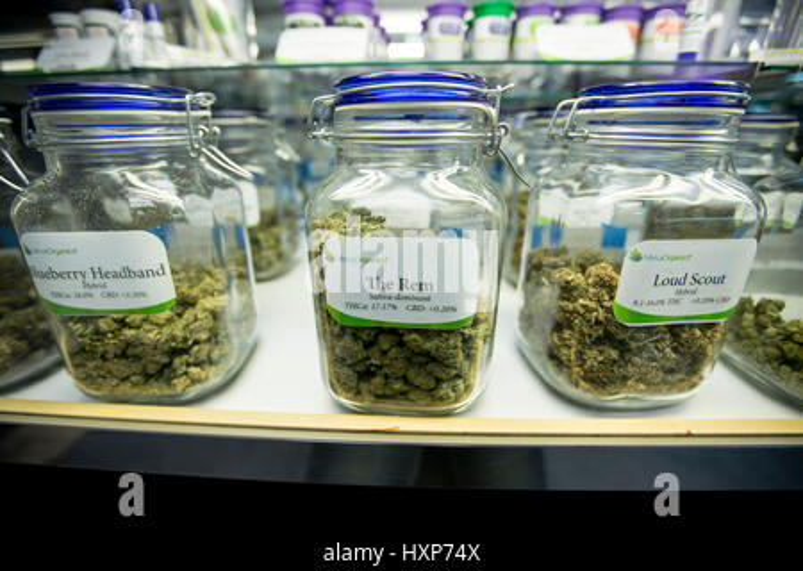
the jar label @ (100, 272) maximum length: 0.08 m
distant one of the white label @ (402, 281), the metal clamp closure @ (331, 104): The metal clamp closure
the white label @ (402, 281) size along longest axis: 0.08 m
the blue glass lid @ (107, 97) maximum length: 0.10 m
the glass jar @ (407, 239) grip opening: 0.11 m
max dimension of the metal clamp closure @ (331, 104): 0.12 m
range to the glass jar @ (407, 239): 0.23 m
